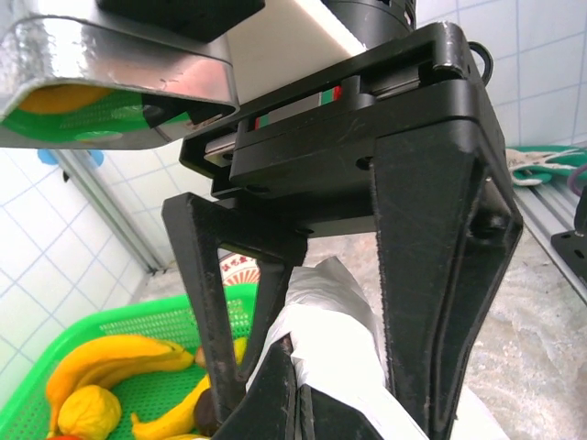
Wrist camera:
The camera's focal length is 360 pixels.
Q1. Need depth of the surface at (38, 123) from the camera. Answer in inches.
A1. 2.9 inches

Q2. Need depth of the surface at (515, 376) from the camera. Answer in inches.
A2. 14.8 inches

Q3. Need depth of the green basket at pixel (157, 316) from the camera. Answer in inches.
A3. 20.8 inches

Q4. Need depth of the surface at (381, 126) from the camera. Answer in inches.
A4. 3.2 inches

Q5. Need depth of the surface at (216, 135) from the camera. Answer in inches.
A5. 5.1 inches

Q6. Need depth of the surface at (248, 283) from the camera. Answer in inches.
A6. 19.4 inches

